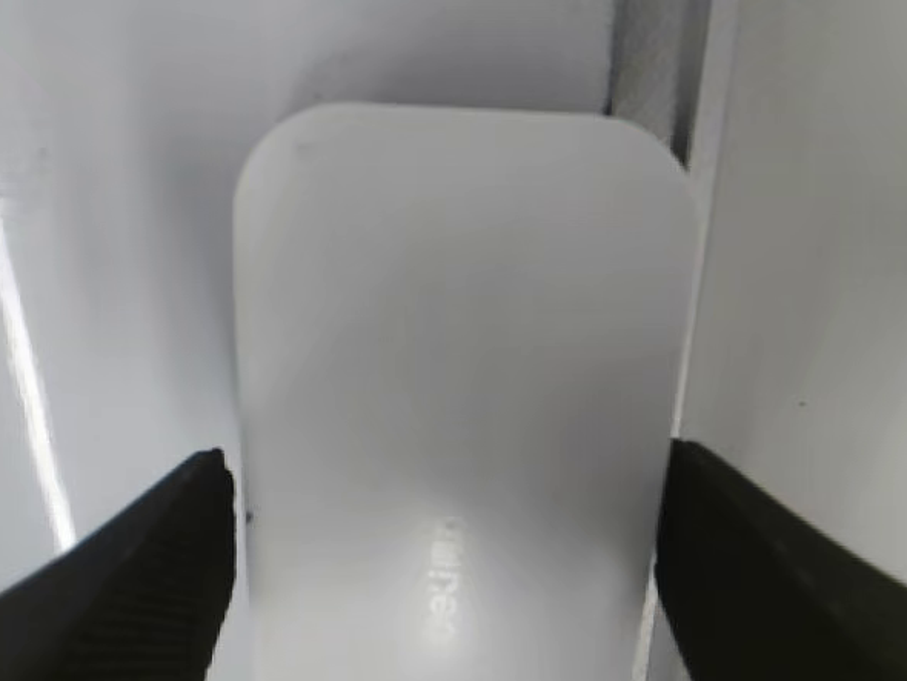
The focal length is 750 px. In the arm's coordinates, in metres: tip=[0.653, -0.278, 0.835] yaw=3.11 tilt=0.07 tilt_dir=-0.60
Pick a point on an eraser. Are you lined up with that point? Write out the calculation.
Eraser: at (455, 385)
Going straight down, the gripper lands at: (442, 499)
Offset right in the image ≈ 0.001 m
Offset up in the image ≈ 0.023 m
Image right, in the arm's axes = (cos(yaw), sin(yaw)) = (cos(3.11), sin(3.11)) = (-1.000, 0.032)
Image up, in the arm's axes = (-sin(yaw), cos(yaw)) = (-0.032, -1.000)
Move = offset right · image right + offset up · image up = 0.001 · (-1.000, 0.032) + 0.023 · (-0.032, -1.000) = (-0.002, -0.023) m
Target = tip + move = (0.653, -0.278) + (-0.002, -0.023) = (0.651, -0.301) m
Distance to move = √((-0.002)² + (-0.023)²) = 0.023 m
Lined up (within 0.02 m)? 0.023 ≥ 0.02, so no
